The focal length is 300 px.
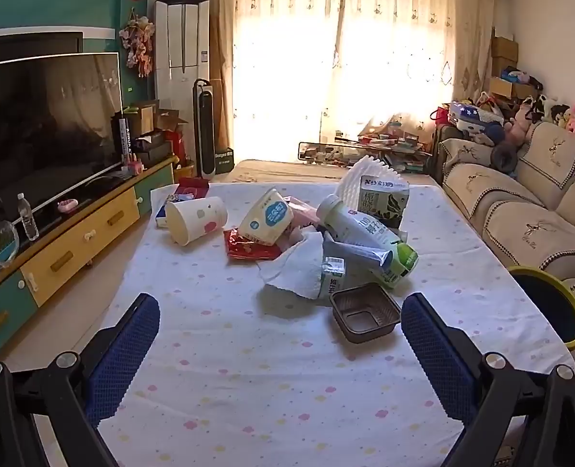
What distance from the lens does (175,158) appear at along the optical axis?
2252 millimetres

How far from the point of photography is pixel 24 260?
3.045ft

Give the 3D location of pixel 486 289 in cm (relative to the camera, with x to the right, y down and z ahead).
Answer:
(30.0, 8.8, 36.7)

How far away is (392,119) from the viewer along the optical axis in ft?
8.89

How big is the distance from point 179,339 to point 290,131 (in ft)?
9.43

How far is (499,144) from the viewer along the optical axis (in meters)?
1.87

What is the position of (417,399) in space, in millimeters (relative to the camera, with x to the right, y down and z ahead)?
(125, 161, 232)

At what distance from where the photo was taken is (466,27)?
2.03 m

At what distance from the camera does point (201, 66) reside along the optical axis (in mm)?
2285

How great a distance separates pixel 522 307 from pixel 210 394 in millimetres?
426

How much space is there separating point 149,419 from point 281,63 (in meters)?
3.00

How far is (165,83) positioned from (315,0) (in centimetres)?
164.4

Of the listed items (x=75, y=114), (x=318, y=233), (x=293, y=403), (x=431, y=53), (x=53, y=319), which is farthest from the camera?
(x=431, y=53)

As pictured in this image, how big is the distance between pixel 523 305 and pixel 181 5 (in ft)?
9.57

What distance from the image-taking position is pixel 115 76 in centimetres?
159.4

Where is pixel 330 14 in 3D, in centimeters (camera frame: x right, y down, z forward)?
(43.9, -209.4, 225.6)

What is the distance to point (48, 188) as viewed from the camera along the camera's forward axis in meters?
1.24

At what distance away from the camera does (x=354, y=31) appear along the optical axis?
2323 mm

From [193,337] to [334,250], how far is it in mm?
202

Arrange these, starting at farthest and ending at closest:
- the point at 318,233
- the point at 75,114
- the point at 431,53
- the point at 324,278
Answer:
the point at 431,53 → the point at 75,114 → the point at 318,233 → the point at 324,278

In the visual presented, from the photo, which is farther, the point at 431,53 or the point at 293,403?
the point at 431,53

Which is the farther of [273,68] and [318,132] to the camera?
[318,132]
